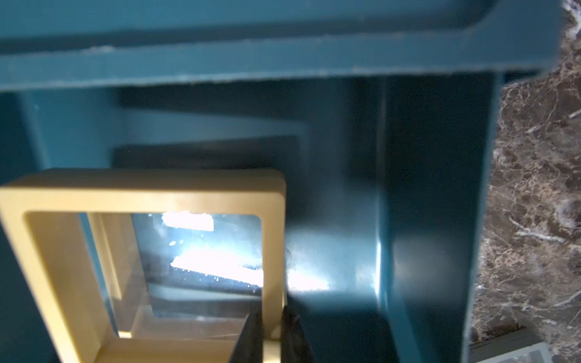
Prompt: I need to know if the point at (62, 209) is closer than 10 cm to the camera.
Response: Yes

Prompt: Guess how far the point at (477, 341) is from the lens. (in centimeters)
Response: 30.1 cm

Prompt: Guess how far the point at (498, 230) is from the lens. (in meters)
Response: 0.283 m

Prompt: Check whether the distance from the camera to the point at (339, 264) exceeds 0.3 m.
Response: No

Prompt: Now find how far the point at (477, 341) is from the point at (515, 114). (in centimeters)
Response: 24.0 cm

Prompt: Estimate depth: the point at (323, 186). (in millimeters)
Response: 118 mm

